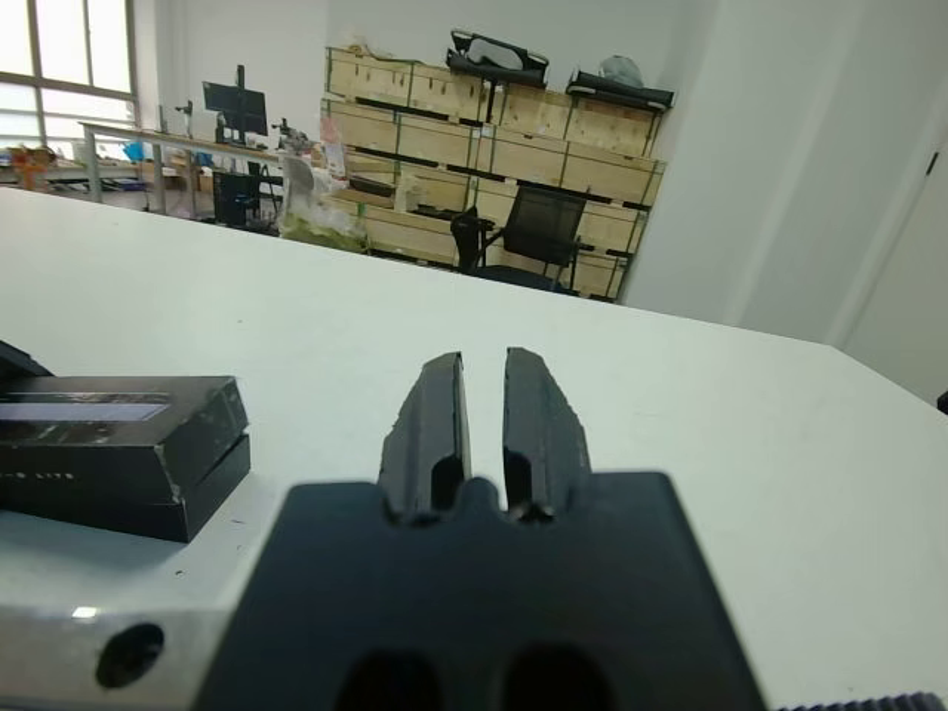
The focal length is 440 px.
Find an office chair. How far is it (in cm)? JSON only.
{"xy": [531, 230], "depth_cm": 254.6}
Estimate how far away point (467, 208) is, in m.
2.859
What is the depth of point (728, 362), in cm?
54.0
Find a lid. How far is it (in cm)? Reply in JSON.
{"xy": [120, 412], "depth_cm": 16.6}
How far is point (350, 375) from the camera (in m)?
0.321
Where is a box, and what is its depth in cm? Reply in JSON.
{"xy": [138, 489], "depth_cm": 15.6}
